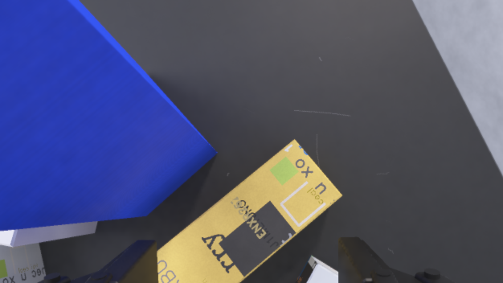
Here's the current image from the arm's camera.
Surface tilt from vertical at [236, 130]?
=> 90°.
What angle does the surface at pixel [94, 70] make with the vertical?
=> 0°.
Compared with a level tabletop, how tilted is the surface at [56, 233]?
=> 90°.
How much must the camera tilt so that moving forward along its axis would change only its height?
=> 11°.
